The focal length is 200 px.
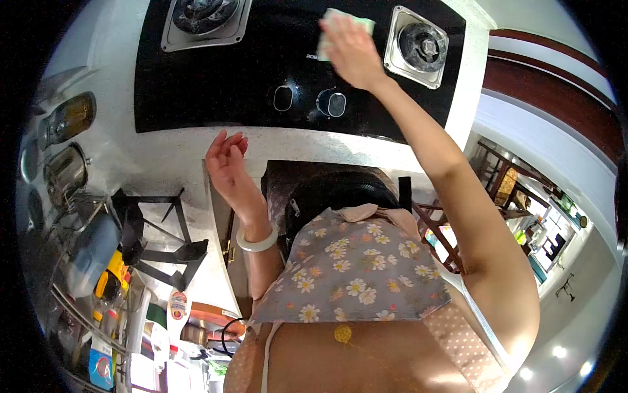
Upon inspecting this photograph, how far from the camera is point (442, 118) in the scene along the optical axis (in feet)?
1.475

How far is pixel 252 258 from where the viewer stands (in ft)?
1.062

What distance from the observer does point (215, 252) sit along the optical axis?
1.685 ft

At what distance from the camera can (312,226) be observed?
1.118 feet

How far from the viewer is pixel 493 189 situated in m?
1.494

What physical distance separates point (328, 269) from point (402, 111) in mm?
267

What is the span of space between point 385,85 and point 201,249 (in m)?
0.545

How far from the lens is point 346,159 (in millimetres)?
466

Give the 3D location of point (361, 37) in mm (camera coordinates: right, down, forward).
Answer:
(72, -316, 284)

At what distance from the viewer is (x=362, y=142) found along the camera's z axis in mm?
449

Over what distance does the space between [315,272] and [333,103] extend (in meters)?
0.298

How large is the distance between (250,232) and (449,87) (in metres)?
0.580

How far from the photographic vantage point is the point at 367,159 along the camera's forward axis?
1.568 feet

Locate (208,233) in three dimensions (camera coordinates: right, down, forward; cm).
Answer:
(-31.2, 8.6, 47.7)

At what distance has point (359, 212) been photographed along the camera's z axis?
308mm

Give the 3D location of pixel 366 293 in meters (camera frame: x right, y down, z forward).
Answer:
(0.039, 0.084, 0.169)
